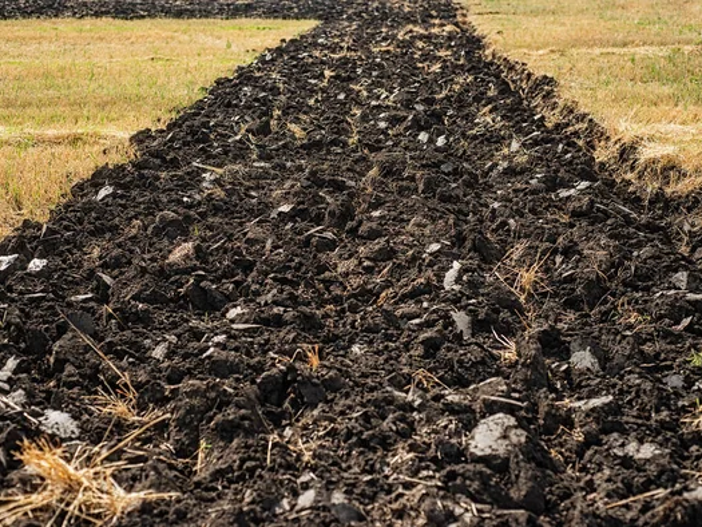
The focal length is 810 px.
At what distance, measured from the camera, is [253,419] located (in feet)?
14.0

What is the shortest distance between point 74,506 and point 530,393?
2.47 meters

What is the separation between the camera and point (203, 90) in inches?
577

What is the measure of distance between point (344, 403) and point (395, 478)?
68 centimetres

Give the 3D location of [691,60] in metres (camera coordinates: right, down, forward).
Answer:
(6.88, -4.09, 16.49)

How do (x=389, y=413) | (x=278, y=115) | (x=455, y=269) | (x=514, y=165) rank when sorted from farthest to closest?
(x=278, y=115) → (x=514, y=165) → (x=455, y=269) → (x=389, y=413)

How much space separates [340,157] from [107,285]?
430 cm

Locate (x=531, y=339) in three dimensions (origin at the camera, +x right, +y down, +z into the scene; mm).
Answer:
(1122, 470, 5071)

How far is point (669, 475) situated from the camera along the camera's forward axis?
3.87 metres

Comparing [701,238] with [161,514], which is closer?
[161,514]

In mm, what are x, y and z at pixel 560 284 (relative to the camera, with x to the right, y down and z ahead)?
(1581, 156, 6145)

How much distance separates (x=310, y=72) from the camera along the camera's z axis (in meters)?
16.1

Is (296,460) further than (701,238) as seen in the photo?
No

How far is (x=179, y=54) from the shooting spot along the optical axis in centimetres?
2084

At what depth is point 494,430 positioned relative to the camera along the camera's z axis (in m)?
4.09

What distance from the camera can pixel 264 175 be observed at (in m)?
8.99

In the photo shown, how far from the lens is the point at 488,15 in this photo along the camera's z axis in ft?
100.0

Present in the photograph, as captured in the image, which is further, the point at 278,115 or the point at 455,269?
the point at 278,115

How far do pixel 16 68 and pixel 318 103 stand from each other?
7987mm

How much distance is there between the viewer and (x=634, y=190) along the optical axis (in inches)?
329

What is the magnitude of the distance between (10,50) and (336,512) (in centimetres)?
2096

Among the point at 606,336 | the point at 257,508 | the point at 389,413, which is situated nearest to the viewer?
the point at 257,508

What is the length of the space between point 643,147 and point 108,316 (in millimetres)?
6711
